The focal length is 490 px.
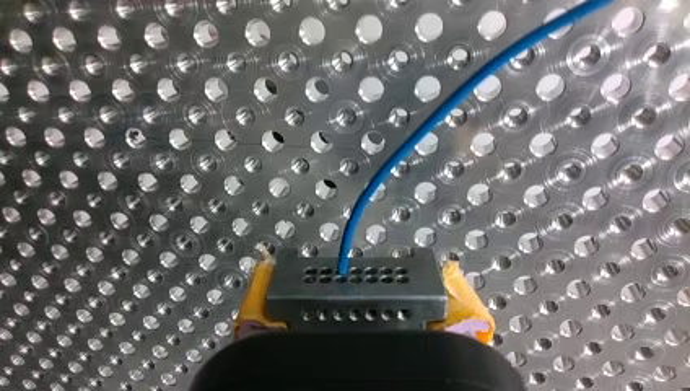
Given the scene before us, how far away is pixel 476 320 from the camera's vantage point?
0.110 meters

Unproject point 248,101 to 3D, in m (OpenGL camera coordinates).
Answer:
(-0.038, 0.041, -0.188)

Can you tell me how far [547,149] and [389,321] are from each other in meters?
0.098

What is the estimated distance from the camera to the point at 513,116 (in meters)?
0.170

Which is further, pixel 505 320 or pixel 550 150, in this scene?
pixel 505 320

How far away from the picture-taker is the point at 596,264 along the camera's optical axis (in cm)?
19.0

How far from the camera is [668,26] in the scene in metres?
0.149

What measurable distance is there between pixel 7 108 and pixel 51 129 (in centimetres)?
2.1

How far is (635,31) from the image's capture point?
0.496 ft

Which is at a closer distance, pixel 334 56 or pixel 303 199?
pixel 334 56

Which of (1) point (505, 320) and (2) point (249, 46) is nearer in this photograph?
(2) point (249, 46)

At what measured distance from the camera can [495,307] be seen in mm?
209

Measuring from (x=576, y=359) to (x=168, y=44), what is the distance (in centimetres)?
21.0

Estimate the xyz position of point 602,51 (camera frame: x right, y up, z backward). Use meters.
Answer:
(0.081, 0.050, -0.155)

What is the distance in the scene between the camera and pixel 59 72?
199mm

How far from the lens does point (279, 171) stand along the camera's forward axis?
199mm

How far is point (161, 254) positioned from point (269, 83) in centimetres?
10.3
